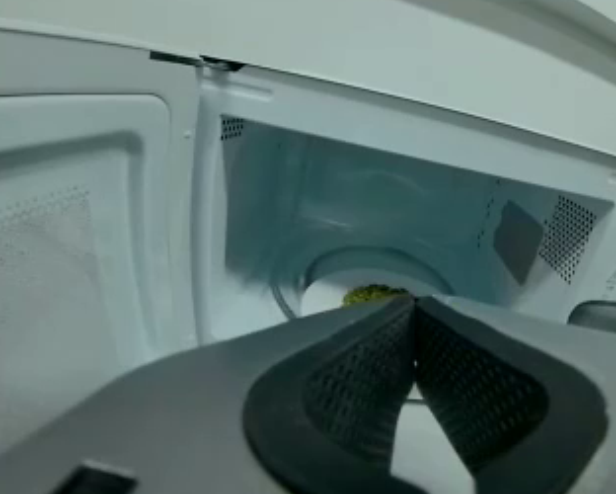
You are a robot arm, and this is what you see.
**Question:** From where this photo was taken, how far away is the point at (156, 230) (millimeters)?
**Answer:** 180 mm

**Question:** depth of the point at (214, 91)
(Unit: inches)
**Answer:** 7 in

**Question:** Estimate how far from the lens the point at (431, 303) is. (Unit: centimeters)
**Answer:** 10 cm

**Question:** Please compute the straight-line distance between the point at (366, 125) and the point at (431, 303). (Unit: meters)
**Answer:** 0.11 m

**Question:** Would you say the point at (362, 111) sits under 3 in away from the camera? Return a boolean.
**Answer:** False

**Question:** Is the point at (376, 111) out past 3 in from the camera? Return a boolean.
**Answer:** True

